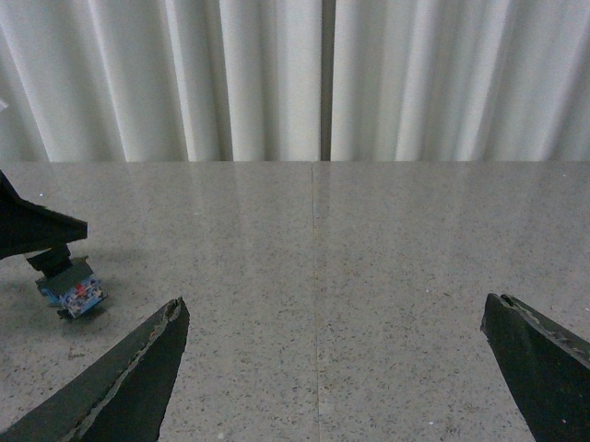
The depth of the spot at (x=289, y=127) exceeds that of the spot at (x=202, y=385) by 0.399m.
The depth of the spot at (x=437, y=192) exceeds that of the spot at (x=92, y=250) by 0.134m.
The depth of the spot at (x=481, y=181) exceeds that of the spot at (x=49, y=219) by 0.331m.
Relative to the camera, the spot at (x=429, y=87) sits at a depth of 0.616m.
